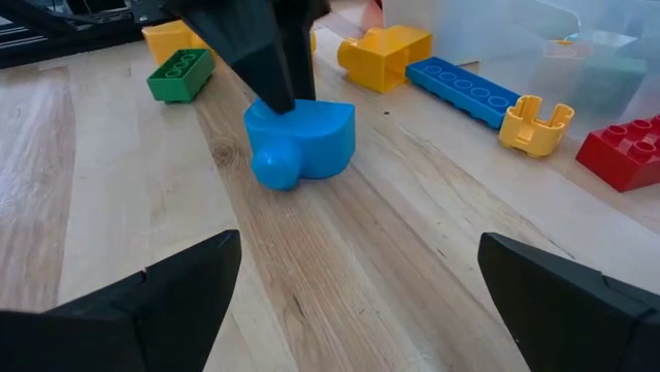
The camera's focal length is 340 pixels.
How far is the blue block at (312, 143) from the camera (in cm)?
19.9
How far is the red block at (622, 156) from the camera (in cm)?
18.5
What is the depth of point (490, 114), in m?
0.225
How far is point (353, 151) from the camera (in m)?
0.212
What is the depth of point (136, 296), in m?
0.063
